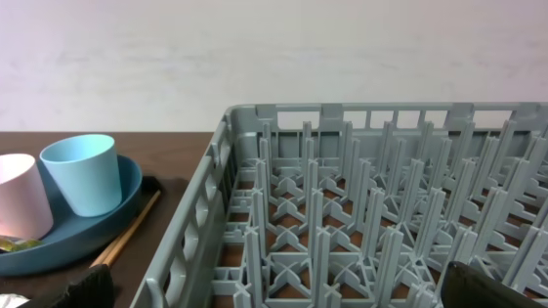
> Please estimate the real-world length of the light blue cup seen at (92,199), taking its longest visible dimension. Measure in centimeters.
9.7 cm.
